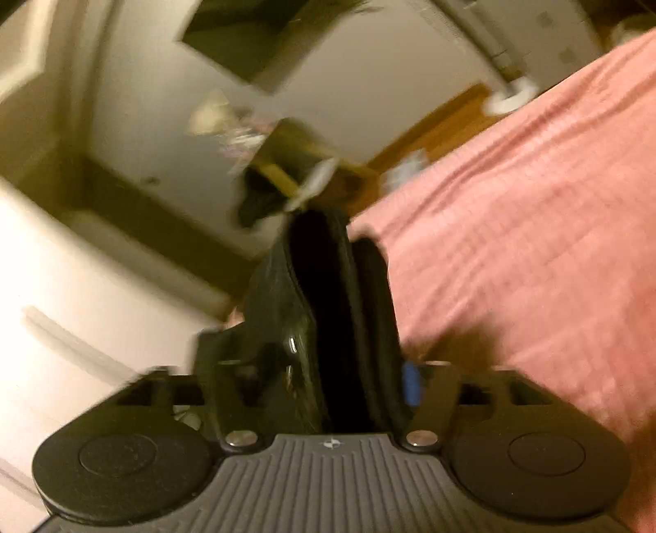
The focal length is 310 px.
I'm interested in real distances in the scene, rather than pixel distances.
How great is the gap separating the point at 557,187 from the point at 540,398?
0.240 metres

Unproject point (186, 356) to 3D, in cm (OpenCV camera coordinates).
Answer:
(-80.5, 43.9, 148.3)

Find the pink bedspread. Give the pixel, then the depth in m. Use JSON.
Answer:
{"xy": [533, 229], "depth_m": 0.225}

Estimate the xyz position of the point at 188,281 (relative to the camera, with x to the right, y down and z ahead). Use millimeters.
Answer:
(-1321, 48, 2547)

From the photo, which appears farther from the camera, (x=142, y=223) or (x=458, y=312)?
(x=142, y=223)

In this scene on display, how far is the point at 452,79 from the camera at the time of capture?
128.3cm

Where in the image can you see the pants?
[328,295]

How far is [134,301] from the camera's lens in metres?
1.405

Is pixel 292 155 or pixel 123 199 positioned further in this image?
pixel 123 199

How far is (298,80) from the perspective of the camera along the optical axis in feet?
4.799

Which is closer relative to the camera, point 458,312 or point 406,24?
point 458,312

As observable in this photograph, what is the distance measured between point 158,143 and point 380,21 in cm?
170.8

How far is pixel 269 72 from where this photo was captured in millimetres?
1430

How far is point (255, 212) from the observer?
6.038 feet

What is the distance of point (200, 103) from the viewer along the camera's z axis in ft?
5.161

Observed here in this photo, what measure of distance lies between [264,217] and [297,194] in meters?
0.347

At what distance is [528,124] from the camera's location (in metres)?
0.269

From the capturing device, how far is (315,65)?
1377mm

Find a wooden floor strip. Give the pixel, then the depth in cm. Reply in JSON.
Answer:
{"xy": [443, 127], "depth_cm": 152.3}

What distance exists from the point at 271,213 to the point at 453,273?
5.499 feet

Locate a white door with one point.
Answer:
(61, 308)
